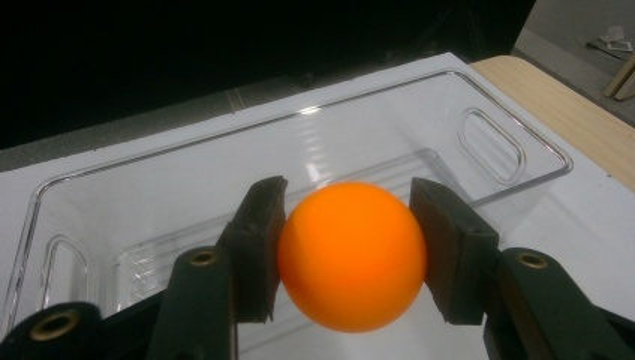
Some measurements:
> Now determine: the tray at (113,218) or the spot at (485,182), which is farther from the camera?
The spot at (485,182)
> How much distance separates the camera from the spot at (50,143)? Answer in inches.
47 inches
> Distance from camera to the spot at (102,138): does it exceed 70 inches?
No
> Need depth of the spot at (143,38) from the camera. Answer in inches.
35 inches
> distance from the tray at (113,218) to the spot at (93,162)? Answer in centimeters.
10 centimeters
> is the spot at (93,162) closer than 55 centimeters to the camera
Yes
